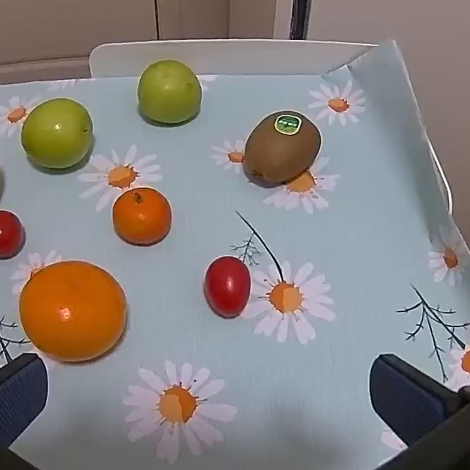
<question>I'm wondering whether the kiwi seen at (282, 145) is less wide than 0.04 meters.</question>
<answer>No</answer>
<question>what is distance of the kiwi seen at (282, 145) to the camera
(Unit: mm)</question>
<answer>Roughly 355 millimeters</answer>
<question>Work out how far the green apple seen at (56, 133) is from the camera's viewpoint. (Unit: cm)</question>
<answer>Roughly 35 centimeters</answer>
